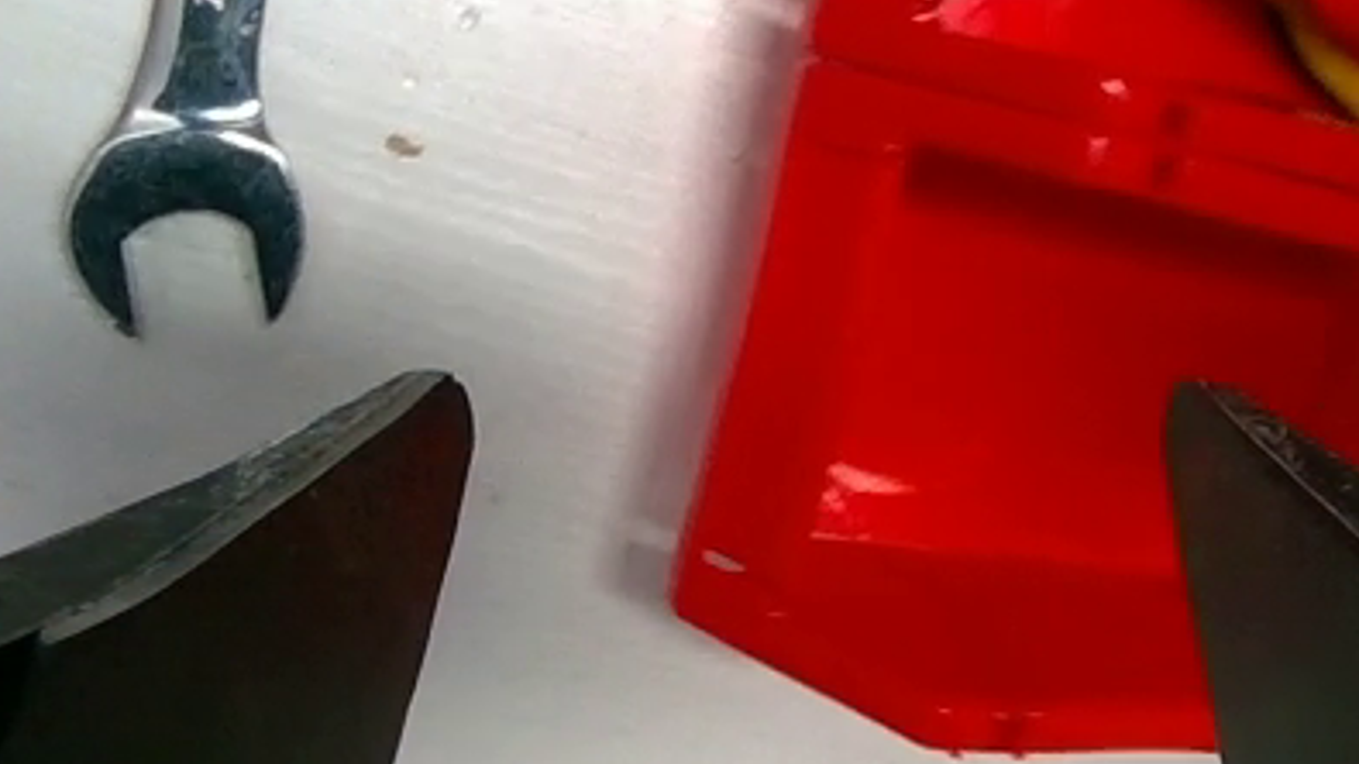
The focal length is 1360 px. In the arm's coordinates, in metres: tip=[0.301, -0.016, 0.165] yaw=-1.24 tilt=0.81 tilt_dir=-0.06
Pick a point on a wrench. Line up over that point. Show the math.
Wrench: at (190, 142)
Where the gripper would land: (571, 234)
Error right in the image: about -0.073 m
Error up in the image: about 0.021 m
Image right, in the arm's axes = (cos(yaw), sin(yaw)) = (cos(-1.24), sin(-1.24)) = (0.325, -0.946)
Image up, in the arm's axes = (-sin(yaw), cos(yaw)) = (0.946, 0.325)
Move = error right * image right + error up * image up = -0.073 * (0.325, -0.946) + 0.021 * (0.946, 0.325) = (-0.004, 0.076) m
Goal = tip + move = (0.301, -0.016) + (-0.004, 0.076) = (0.297, 0.060) m
Distance to move = sqrt((-0.004)^2 + 0.076^2) = 0.076 m
Lined up to begin with (within 0.02 m)? 0.076 >= 0.02, so no
